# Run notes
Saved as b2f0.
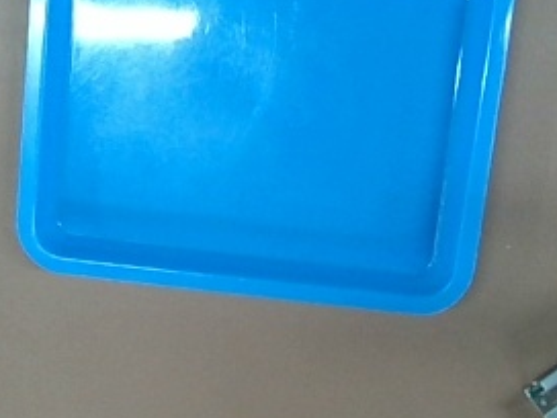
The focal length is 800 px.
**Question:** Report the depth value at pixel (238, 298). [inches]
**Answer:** 24.0

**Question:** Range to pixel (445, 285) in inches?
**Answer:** 22.8

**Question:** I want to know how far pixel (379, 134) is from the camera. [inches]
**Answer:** 23.3

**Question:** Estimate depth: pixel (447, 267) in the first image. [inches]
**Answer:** 22.9

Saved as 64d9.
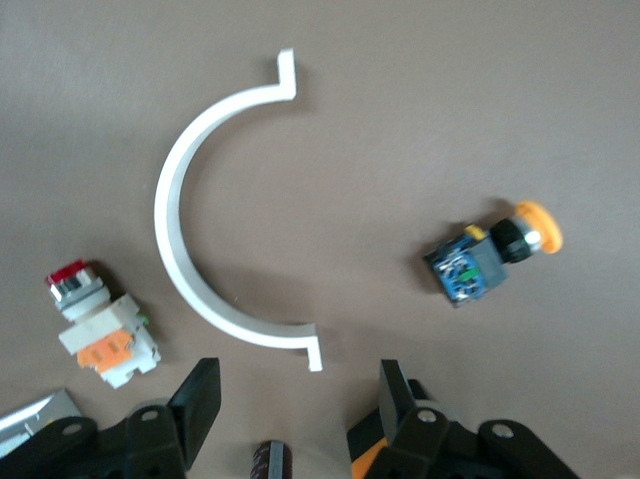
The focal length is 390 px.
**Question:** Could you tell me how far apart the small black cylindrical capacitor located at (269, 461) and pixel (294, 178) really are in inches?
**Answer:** 7.7

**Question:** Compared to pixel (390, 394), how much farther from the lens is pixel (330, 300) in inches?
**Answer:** 5.6

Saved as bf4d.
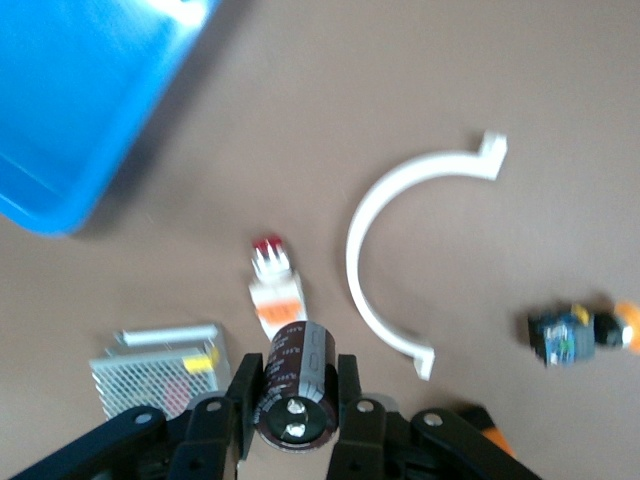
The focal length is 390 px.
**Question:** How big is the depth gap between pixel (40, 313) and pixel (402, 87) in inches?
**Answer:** 2.1

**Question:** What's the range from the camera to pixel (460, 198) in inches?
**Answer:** 12.2

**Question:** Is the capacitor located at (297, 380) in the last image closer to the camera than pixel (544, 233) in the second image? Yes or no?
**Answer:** yes

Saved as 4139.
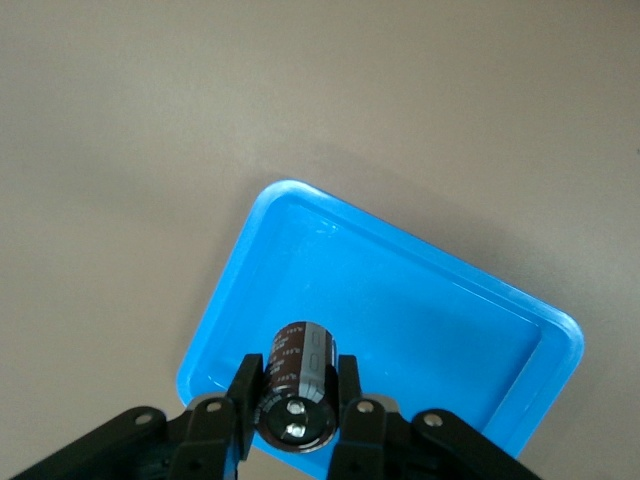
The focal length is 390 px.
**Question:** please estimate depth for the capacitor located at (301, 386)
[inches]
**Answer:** 5.4

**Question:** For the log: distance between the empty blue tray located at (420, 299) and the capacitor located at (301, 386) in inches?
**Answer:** 10.7

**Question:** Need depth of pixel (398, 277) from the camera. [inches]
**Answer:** 15.2

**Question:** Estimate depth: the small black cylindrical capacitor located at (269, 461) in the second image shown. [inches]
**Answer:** 10.6

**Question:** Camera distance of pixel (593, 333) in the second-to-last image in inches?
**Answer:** 12.0

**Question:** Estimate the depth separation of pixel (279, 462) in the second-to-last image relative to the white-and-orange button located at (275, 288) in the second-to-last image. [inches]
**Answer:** 3.0

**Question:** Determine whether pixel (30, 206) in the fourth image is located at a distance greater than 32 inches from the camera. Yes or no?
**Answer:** no

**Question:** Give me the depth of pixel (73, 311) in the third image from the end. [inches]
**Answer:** 9.1

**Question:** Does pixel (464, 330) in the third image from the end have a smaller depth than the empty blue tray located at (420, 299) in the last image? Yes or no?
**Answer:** yes

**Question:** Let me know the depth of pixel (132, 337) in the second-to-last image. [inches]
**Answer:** 13.3

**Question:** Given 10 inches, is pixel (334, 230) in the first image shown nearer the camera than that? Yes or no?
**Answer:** no

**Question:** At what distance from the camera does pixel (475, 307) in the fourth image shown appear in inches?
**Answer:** 15.1

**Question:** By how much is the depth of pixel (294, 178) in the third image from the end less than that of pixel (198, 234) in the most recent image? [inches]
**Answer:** 5.8

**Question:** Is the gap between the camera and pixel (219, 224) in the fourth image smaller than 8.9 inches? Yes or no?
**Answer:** no

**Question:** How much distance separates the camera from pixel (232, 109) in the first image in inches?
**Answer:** 23.1

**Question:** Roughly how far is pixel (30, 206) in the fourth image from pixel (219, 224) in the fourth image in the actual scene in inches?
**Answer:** 8.3

